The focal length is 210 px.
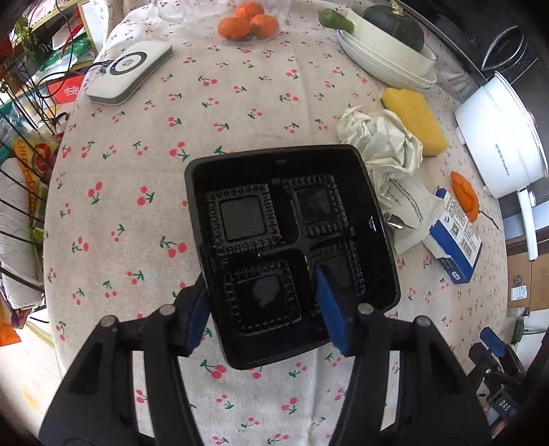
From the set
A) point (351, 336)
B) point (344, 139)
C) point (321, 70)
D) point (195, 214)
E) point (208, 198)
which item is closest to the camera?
point (351, 336)

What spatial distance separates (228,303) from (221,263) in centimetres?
2.4

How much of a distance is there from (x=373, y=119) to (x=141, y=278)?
19.9 cm

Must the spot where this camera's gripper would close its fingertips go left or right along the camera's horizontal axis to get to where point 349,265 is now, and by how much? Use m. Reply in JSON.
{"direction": "right", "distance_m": 0.057}

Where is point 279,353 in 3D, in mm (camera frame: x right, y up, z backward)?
(7, -71, -92)

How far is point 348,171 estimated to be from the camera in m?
0.14

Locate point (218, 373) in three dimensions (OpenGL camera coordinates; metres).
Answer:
(-0.031, -0.104, -0.109)

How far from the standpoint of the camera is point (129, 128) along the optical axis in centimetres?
13.7

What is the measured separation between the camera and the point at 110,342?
0.05 metres

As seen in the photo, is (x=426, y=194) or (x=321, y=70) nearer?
(x=426, y=194)

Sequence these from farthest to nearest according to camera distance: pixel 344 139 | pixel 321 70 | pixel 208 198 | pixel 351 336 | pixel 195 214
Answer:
pixel 321 70
pixel 344 139
pixel 208 198
pixel 195 214
pixel 351 336

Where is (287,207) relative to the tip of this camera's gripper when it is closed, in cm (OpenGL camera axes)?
(1.4, 4.1, -0.3)

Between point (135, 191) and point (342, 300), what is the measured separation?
143 mm

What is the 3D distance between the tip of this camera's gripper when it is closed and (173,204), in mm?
74

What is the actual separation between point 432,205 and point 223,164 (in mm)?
177

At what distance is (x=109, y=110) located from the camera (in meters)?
0.14

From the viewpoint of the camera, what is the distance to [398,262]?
0.16 meters

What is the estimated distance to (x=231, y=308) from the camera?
0.11 m

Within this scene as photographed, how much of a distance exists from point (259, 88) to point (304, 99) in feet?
0.14

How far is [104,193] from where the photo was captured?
0.398ft

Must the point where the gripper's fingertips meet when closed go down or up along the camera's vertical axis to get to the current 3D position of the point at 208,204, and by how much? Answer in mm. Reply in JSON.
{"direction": "up", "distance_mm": 41}

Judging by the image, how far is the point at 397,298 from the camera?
0.357 ft

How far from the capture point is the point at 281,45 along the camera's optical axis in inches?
7.84

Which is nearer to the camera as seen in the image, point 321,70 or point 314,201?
point 314,201

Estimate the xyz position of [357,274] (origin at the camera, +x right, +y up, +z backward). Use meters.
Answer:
(0.064, -0.041, -0.132)

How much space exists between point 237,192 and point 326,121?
11.2 cm

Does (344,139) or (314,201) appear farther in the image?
(344,139)
